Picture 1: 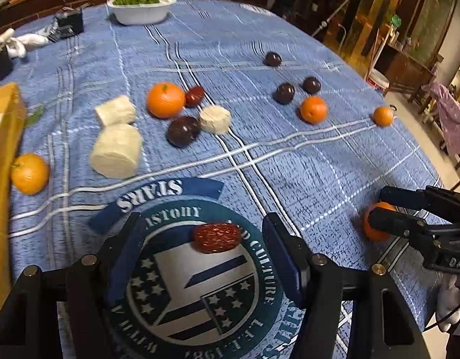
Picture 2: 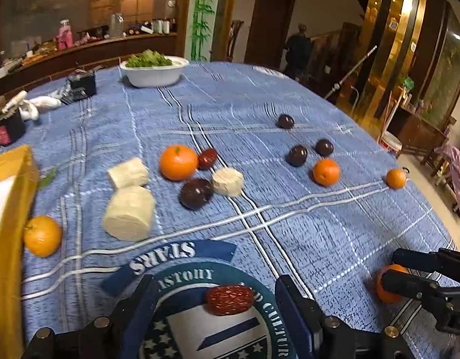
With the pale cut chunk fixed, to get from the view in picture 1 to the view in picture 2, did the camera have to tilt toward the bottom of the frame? no
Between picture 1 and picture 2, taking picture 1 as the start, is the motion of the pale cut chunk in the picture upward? no
